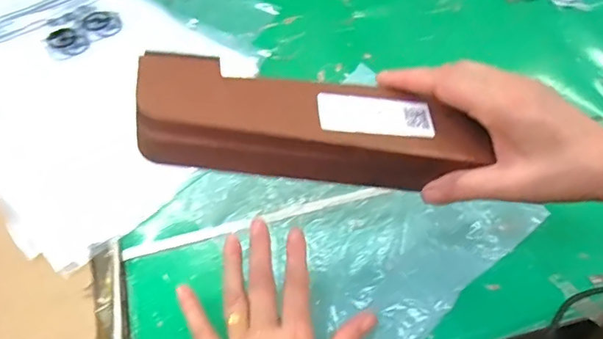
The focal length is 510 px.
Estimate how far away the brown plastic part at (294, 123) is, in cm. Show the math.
Edges: (136, 107), (493, 148)
True span ≈ 24.0 cm
Span in the image = √((493 - 136)² + (148 - 107)²) = 359 px
Distance = focal length × true span / span in the image = 510 × 24.0 / 359 = 34.1 cm
